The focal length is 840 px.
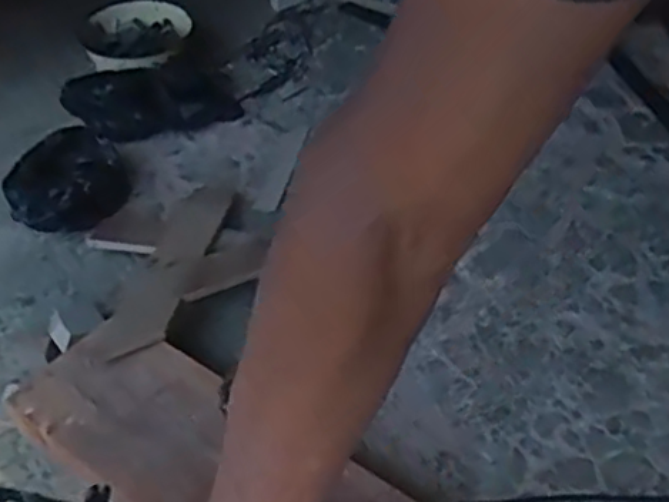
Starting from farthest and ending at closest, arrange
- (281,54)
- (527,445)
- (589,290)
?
1. (281,54)
2. (589,290)
3. (527,445)

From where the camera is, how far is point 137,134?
1.235 meters

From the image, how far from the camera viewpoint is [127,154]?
47.01 inches

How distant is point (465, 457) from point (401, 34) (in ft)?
1.964

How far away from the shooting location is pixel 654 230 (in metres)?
1.068

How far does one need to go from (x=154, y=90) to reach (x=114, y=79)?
62 millimetres

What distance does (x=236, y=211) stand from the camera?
1103 millimetres

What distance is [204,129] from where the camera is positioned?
1.265 metres

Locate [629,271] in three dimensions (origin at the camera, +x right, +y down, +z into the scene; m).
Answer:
(0.353, 0.025, 1.016)

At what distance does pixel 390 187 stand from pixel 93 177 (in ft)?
2.879

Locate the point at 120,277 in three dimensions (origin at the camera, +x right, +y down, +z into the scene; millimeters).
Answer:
(-267, 33, 1032)

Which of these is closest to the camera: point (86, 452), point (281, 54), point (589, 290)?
point (86, 452)

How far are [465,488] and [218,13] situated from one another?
96.9 cm

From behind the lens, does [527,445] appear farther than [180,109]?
No

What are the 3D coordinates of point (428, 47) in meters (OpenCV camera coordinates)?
(0.034, -0.073, 0.304)

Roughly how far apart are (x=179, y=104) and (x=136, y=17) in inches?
10.48

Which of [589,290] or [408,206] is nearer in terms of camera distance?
[408,206]

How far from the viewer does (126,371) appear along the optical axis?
832 mm

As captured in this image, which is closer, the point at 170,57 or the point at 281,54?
the point at 170,57

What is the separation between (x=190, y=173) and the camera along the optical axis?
1184mm

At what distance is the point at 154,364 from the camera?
842 mm

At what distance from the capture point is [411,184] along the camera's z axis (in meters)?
0.320

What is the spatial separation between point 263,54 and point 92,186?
1.485 feet
